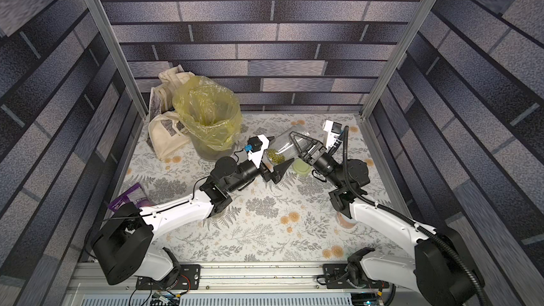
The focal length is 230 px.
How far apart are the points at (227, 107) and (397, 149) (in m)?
0.77
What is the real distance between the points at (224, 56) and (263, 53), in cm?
17.3
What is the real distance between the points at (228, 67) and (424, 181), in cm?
91.6
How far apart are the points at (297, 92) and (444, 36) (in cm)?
58.4
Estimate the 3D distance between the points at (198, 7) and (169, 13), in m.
0.12
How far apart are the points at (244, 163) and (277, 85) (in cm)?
61.1
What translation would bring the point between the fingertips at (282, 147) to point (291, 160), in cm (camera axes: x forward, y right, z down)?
-3.8, 1.8, 3.2
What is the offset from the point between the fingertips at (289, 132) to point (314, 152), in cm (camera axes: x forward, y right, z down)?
-6.2, 5.3, 5.3
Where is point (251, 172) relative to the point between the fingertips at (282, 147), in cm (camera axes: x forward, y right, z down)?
-5.0, -9.6, 6.5
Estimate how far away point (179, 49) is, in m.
1.00
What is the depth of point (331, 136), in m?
0.66
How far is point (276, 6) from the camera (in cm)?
87.2
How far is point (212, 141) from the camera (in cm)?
88.0
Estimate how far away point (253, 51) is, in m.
1.01
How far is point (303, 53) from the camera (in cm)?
102.5
